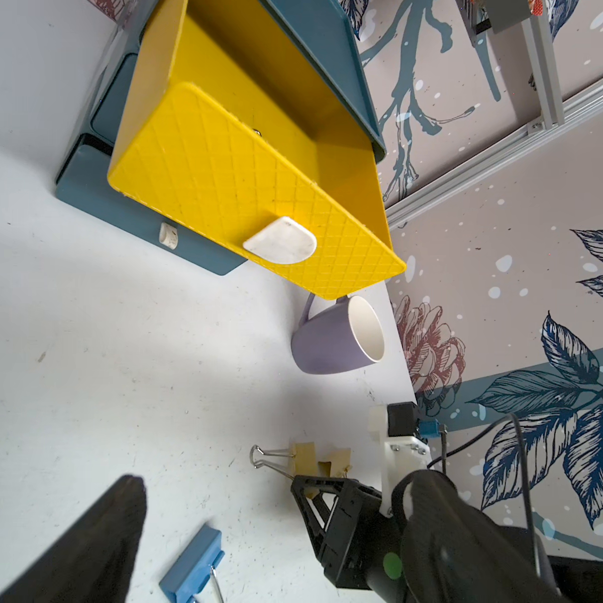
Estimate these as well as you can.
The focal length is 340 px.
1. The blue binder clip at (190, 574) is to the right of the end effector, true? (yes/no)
No.
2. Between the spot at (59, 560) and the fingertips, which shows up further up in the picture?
The fingertips.
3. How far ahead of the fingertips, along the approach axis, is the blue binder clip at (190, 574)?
Approximately 74mm.
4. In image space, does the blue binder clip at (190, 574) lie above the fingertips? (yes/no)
No.
